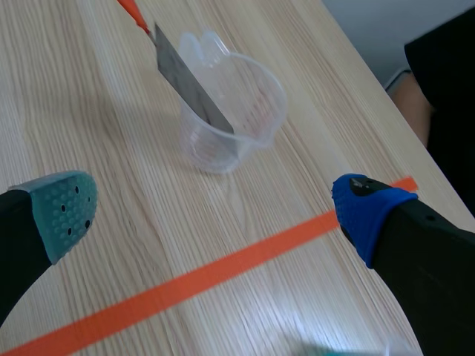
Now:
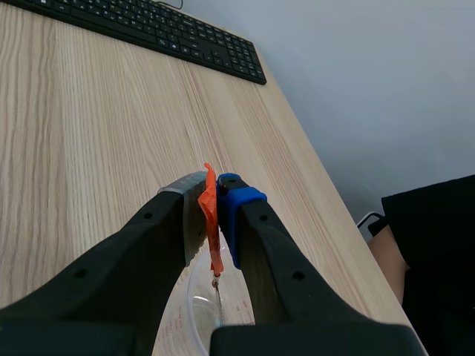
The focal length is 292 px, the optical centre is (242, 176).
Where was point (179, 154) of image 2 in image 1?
[182, 20]
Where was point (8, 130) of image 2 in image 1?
[39, 16]
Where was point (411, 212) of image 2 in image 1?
[434, 49]
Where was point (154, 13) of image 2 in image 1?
out of view
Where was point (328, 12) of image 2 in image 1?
out of view
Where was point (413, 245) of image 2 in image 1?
[436, 83]
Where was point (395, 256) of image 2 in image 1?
[418, 100]
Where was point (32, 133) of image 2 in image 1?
[57, 17]
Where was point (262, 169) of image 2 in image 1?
[264, 26]
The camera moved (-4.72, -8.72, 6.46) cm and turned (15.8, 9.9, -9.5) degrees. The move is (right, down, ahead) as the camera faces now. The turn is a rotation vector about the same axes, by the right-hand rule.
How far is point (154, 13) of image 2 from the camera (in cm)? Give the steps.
In image 1: out of view, so can't triangulate
Depth by eye ≈ 46.0 cm
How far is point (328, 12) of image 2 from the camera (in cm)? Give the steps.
In image 1: out of view, so can't triangulate
Depth by eye ≈ 57.4 cm
